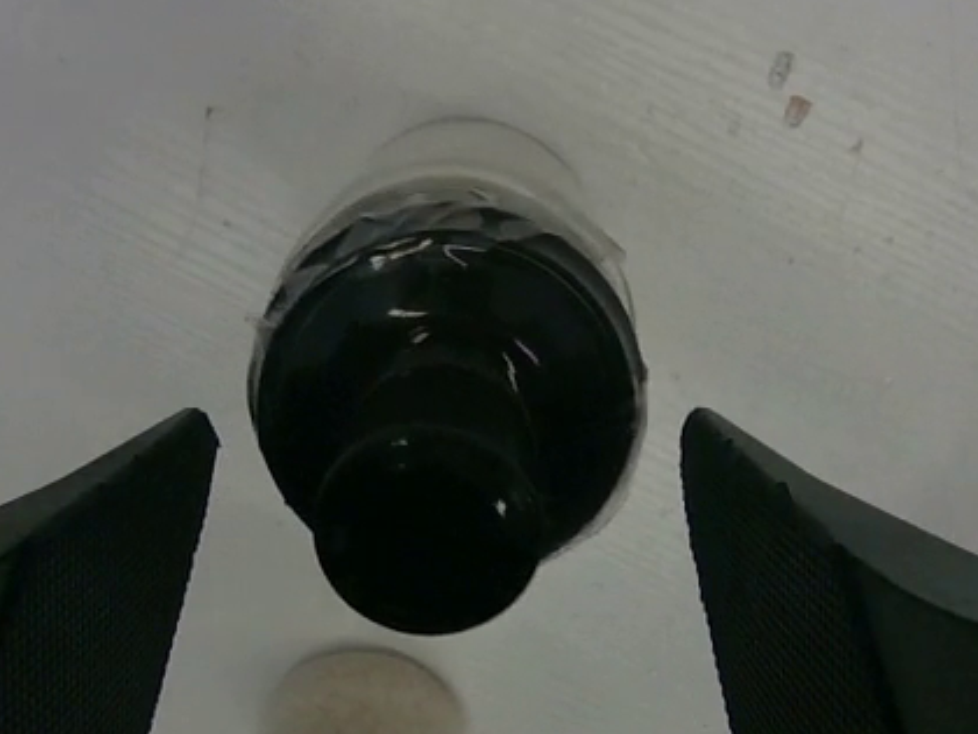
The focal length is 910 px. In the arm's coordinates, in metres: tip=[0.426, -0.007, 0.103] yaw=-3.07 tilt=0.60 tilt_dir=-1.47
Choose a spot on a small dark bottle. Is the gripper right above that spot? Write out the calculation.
Small dark bottle: at (448, 385)
Where the gripper would land: (454, 333)
Error right in the image ≈ 0.004 m
Error up in the image ≈ 0.029 m, ignoring height (the point only appears below the landing spot because of the viewpoint)
Image right, in the arm's axes = (cos(yaw), sin(yaw)) = (cos(-3.07), sin(-3.07)) = (-0.997, -0.072)
Image up, in the arm's axes = (-sin(yaw), cos(yaw)) = (0.072, -0.997)
Move = error right · image right + error up · image up = 0.004 · (-0.997, -0.072) + 0.029 · (0.072, -0.997) = (-0.002, -0.029) m
Goal = tip + move = (0.426, -0.007) + (-0.002, -0.029) = (0.424, -0.036) m
Distance to move = √((-0.002)² + (-0.029)²) = 0.029 m
Lined up (within 0.02 m)? 0.029 ≥ 0.02, so no
